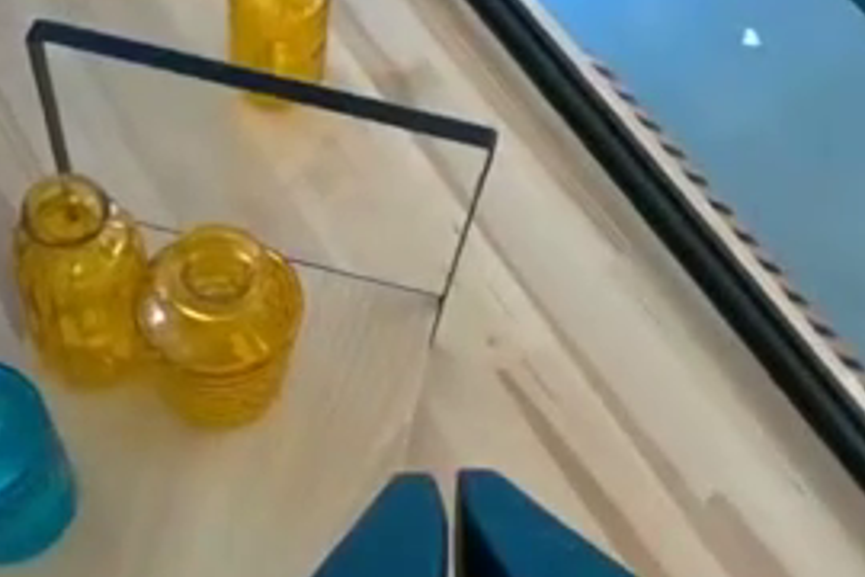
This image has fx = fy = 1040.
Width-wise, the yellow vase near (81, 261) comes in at 0.052 m.
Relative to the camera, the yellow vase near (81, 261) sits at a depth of 0.429 m.
